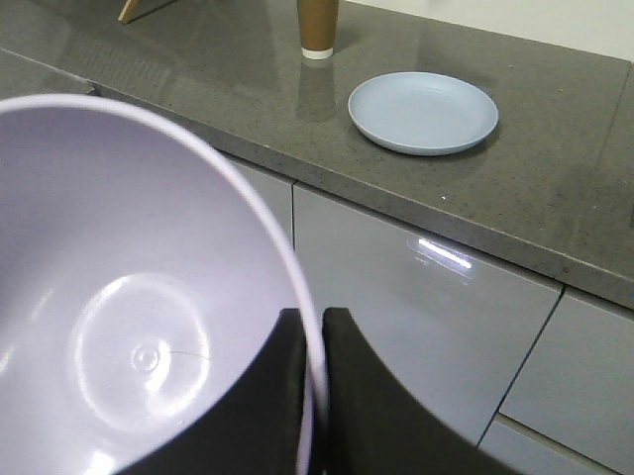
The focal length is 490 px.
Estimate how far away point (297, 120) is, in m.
0.771
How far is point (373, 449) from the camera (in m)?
0.063
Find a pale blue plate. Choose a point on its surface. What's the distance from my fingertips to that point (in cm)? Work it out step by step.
Where the fingertips would meet: at (316, 343), depth ≈ 12.0 cm
Pale blue plate: at (412, 113), depth ≈ 77.5 cm
Forward = object depth − fingertip depth = 77.5 − 12.0 = 65.5 cm
Right of the fingertips ≈ 15.2 cm
Down from the fingertips ≈ -20.2 cm
Total distance = √(forward² + right² + down²) = √(65.5² + 15.2² + (-20.2)²) = 70.2 cm
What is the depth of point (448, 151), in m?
0.676
